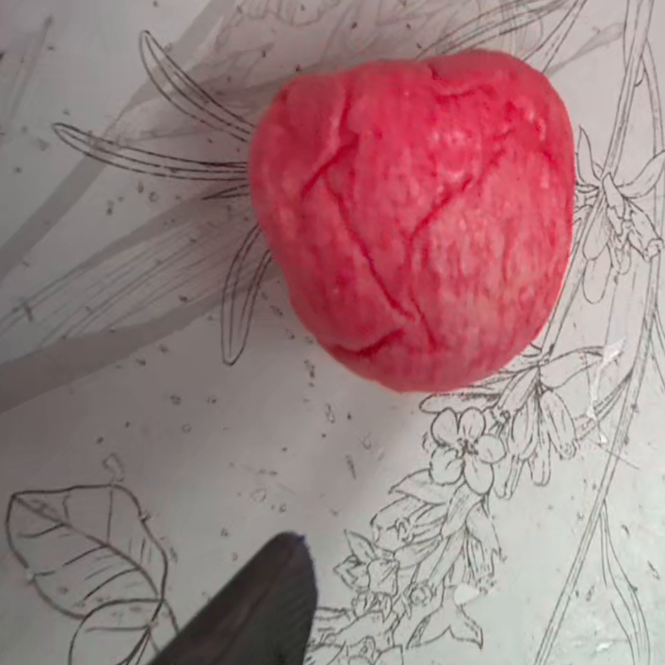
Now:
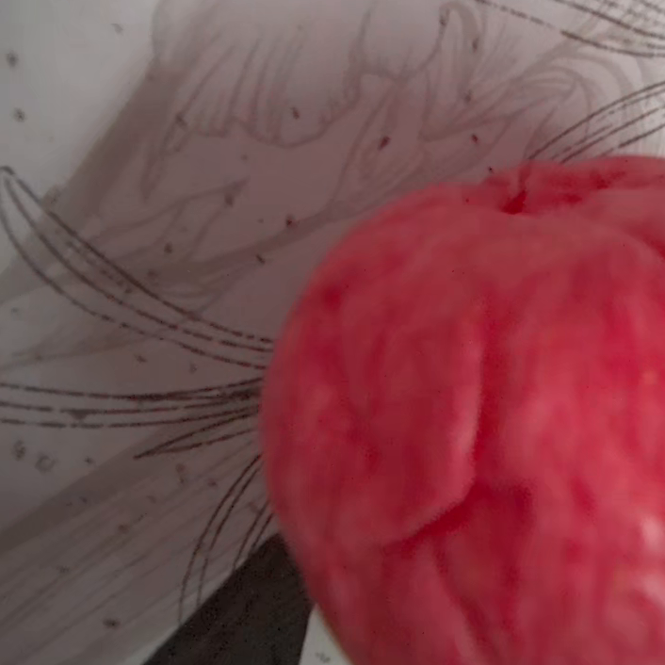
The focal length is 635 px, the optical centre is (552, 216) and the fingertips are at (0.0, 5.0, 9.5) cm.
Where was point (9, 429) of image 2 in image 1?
[136, 175]
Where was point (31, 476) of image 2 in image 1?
[145, 203]
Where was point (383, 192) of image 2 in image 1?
[353, 54]
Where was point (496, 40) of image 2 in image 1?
out of view
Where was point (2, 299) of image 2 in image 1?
[138, 101]
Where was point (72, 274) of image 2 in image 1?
[176, 90]
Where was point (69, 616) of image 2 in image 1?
[160, 290]
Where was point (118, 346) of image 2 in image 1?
[198, 133]
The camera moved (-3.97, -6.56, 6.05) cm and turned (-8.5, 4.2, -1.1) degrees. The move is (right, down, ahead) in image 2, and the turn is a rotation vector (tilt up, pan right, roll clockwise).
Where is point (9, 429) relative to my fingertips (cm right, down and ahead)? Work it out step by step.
In image 1: (136, 175)
Lens distortion: small
Corrected for the turn = (136, 175) rotated by (8.5, -4.2, 1.1) degrees = (57, 65)
Disparity in y = 65 - 429 = -364 px
Pixels from centre = 65 - 216 = -151 px
Depth = (focal length * move down - pixels from centre * move ahead) / disparity = (635 * (-6.56) - (-151) * 6.05) / (-364) = (-4165.6 - (-913.55)) / (-364) = -3252.05 / (-364) = 8.9 cm
Right of the camera ~ -7.6 cm
Down from the camera ~ 2.8 cm
Offset = (right, down, depth) - fingertips = (-7.6, 2.8, 8.9) - (0.0, 5.0, 9.5) = (-7.6, -2.2, -0.6) cm
Between the fingers? no
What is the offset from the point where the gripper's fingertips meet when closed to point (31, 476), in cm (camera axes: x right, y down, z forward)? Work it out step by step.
In image 1: (145, 203)
Lens distortion: small
Corrected for the turn = (145, 203) rotated by (8.5, -4.2, 1.1) degrees = (70, 96)
Disparity in y = 96 - 476 = -380 px
Pixels from centre = 96 - 216 = -120 px
Depth = (focal length * move down - pixels from centre * move ahead) / disparity = (635 * (-6.56) - (-120) * 6.05) / (-380) = (-4165.6 - (-726)) / (-380) = -3439.6 / (-380) = 9.1 cm
Right of the camera ~ -7.4 cm
Down from the camera ~ 3.5 cm
Offset = (right, down, depth) - fingertips = (-7.4, 3.5, 9.1) - (0.0, 5.0, 9.5) = (-7.4, -1.5, -0.4) cm
Between the fingers? no
